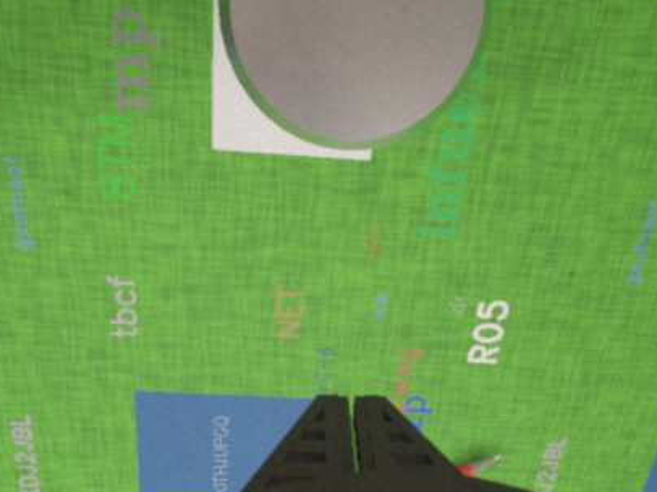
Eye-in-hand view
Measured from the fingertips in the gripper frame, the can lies 0.4 cm right, 8.8 cm up and 7.8 cm forward.
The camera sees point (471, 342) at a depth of 25.0 cm.
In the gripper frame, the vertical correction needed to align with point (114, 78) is 6.6 cm up.
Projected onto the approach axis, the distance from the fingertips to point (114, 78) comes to 11.0 cm.
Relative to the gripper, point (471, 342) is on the right.
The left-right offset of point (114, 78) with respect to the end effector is 8.2 cm left.
